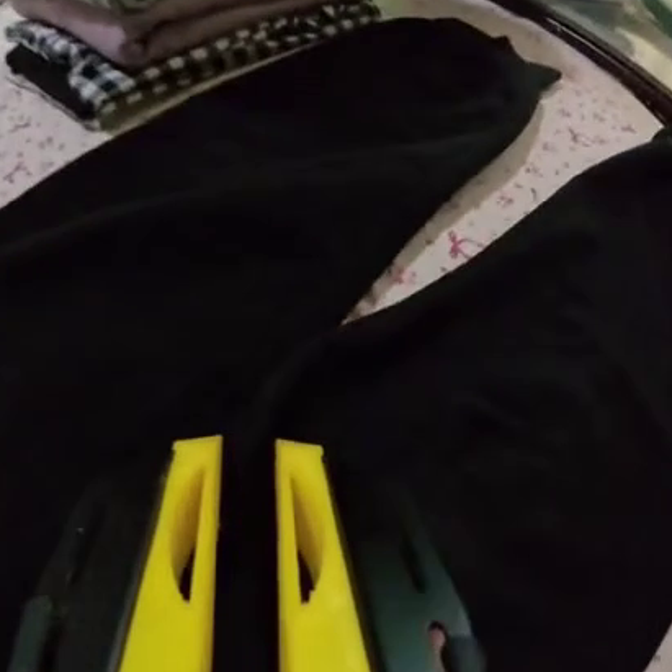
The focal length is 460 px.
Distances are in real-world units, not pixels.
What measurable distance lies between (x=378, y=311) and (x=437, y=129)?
217mm

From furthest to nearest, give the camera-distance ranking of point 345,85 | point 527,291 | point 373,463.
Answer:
point 345,85, point 527,291, point 373,463

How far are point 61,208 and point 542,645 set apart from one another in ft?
1.45

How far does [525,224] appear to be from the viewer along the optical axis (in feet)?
1.14

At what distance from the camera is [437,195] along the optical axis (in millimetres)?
365

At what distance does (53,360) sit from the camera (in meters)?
0.25

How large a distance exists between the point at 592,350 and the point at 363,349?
16.7cm

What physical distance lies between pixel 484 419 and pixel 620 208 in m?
0.26

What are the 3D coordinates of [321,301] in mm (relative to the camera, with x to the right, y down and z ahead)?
(-9, -22, 300)

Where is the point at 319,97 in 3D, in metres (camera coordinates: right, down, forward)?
(-0.008, -0.225, 0.416)

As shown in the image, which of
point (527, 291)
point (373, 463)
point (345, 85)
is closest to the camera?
point (373, 463)

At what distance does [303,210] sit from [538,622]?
0.30 metres

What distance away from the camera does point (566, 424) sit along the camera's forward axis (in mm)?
274

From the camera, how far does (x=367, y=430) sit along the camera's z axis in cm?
25.8

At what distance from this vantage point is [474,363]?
0.29 metres

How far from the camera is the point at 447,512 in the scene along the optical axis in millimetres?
238

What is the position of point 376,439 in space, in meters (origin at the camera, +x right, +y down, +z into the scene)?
(0.024, 0.057, 0.256)

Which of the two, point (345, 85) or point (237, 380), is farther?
point (345, 85)

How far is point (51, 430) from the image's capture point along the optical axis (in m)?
0.22

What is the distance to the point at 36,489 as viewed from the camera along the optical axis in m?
0.20

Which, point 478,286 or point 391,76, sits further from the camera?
point 391,76

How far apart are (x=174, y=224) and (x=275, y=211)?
70 millimetres

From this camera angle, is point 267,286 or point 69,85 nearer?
point 267,286
